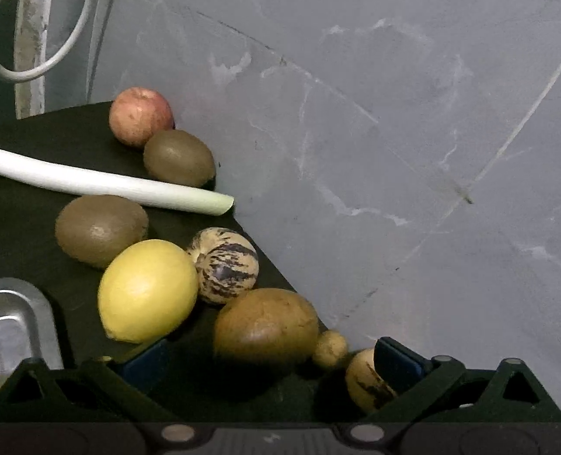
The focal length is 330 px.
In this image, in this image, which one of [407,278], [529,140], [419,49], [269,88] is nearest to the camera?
[529,140]

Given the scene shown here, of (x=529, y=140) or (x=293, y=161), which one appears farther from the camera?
(x=293, y=161)

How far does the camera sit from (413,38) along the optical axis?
141 mm

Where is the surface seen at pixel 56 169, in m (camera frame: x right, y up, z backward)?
(-0.177, 0.051, -0.212)

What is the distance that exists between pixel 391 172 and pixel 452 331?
102mm

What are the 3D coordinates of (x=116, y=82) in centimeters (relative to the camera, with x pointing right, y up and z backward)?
(-23.9, 22.3, -40.4)

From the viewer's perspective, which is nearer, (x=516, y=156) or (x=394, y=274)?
(x=516, y=156)

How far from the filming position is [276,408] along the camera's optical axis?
0.18 meters

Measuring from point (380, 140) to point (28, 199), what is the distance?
0.873ft

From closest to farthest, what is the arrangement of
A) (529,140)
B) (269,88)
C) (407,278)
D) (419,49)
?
(529,140) → (419,49) → (407,278) → (269,88)

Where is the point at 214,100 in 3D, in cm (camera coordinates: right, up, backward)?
(-5.7, 11.2, -26.4)

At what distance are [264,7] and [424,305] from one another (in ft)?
0.76

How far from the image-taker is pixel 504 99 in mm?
119

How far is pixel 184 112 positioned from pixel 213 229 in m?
0.16

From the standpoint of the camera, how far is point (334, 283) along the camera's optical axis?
0.23 meters

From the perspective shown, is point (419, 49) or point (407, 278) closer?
point (419, 49)

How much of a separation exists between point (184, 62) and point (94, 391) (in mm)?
295

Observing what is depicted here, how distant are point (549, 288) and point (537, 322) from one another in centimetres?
2.1

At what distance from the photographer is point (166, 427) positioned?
5.5 centimetres

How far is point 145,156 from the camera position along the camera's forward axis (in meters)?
0.25

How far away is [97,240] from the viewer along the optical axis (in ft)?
0.57

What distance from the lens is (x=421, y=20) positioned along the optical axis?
5.24 inches

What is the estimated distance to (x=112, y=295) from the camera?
147mm
